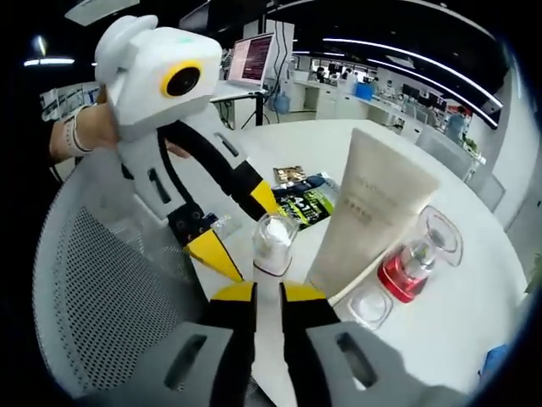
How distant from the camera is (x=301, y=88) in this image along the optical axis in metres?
3.002

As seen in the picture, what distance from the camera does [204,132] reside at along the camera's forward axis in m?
0.126

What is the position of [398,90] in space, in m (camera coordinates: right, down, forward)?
(3.497, -3.060, 3.148)

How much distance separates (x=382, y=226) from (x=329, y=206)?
223mm

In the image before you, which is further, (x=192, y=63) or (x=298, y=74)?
(x=298, y=74)

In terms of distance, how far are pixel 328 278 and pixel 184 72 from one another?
0.186 meters

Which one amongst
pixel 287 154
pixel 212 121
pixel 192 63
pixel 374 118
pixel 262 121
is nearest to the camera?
pixel 192 63

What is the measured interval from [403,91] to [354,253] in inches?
217.02

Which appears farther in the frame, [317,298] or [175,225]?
[175,225]

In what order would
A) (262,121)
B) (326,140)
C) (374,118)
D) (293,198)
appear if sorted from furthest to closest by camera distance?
1. (374,118)
2. (262,121)
3. (326,140)
4. (293,198)

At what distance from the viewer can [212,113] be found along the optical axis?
13.2 cm

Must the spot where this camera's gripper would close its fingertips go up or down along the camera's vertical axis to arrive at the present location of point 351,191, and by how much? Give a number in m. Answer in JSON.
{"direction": "up", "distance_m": 0.063}

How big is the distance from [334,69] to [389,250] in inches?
223.81

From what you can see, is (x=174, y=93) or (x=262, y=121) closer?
(x=174, y=93)

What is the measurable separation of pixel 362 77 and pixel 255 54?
5.142 meters

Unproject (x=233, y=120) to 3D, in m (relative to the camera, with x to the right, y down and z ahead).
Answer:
(-0.436, -0.988, 1.956)

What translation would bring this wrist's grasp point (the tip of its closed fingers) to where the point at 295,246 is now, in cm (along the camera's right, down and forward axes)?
(2.7, 0.7, 12.2)

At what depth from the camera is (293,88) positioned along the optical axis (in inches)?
116.50

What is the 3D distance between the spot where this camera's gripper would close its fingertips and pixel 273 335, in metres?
0.095

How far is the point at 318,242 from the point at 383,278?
0.166m

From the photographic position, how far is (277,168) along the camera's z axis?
402mm

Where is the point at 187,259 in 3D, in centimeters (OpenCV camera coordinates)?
(-11.9, 8.1, 23.1)

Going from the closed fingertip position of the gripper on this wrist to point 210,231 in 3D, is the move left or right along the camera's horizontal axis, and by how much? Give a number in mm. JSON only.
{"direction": "left", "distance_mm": 50}

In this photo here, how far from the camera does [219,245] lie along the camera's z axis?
11.3cm

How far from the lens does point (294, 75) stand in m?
2.838

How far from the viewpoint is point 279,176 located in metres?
0.375

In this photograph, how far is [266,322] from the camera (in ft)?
0.552
